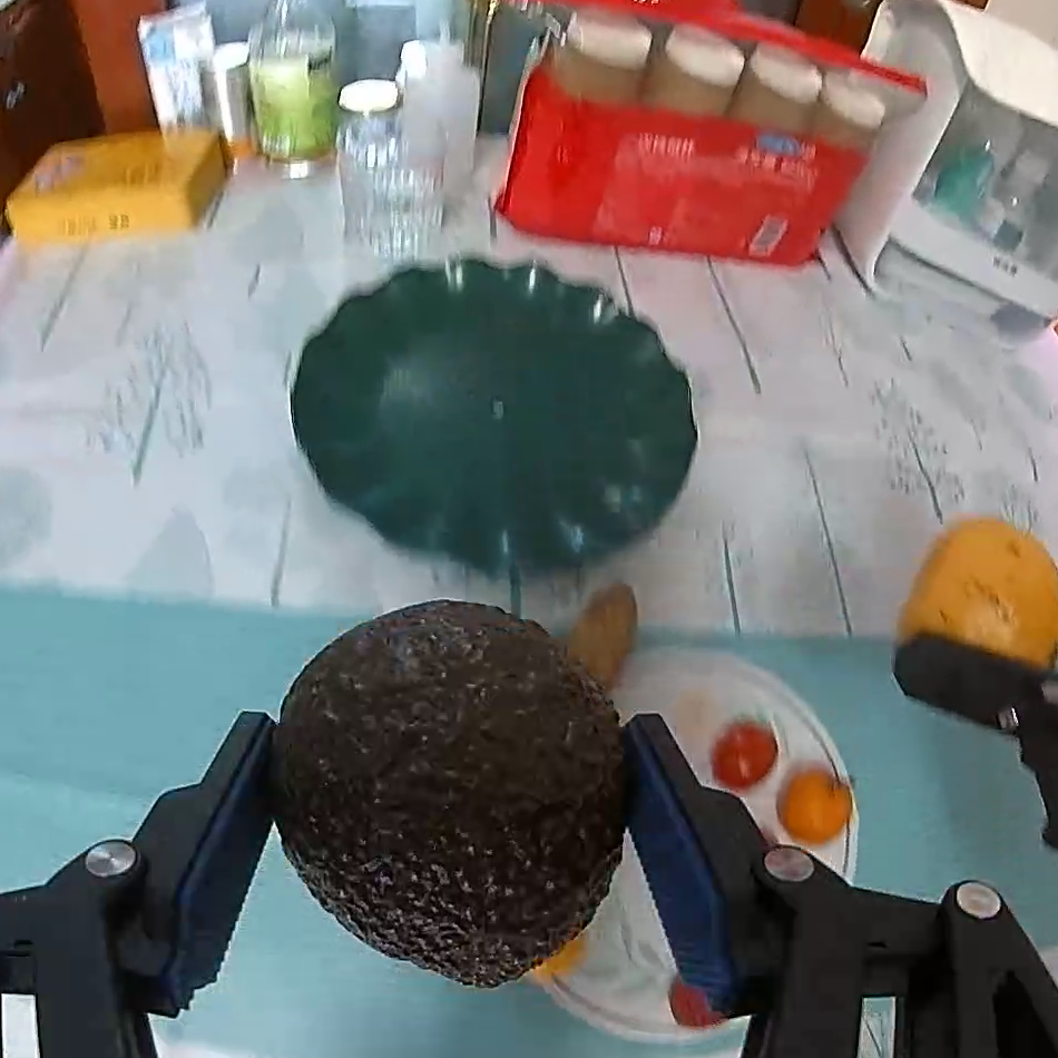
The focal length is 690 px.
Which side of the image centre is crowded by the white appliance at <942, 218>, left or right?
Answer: Right.
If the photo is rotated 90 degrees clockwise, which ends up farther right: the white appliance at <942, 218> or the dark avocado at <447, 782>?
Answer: The white appliance.
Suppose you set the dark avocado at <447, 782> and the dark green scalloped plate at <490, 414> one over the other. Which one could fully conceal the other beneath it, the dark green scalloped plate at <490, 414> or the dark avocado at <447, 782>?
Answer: The dark green scalloped plate.
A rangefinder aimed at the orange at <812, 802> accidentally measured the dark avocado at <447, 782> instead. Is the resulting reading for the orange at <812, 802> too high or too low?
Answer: Too low.
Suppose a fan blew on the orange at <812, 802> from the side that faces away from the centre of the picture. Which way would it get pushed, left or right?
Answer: Left.
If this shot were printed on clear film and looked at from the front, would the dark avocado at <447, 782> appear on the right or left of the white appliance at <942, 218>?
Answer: Left.
